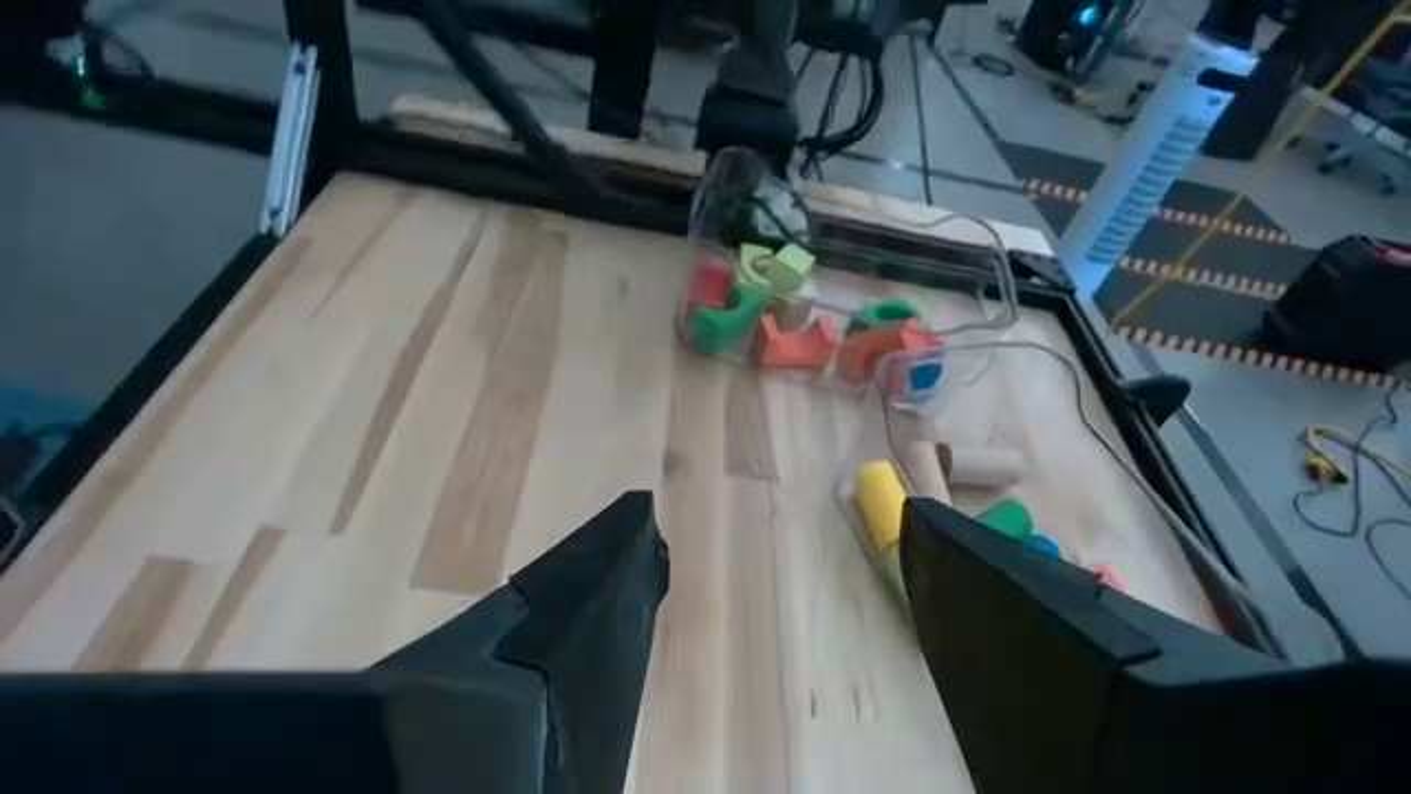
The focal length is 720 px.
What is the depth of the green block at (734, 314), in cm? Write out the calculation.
Physical size ≈ 7.2 cm
Opposite edges: (692, 341), (763, 297)
Size in the image = √((763 − 692)² + (341 − 297)²) = 84 px
Depth = focal length × physical size ÷ size in the image = 720 × 7.2 ÷ 84 = 61.7 cm
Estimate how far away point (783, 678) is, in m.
0.40
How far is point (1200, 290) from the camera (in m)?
2.93
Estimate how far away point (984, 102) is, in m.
4.08
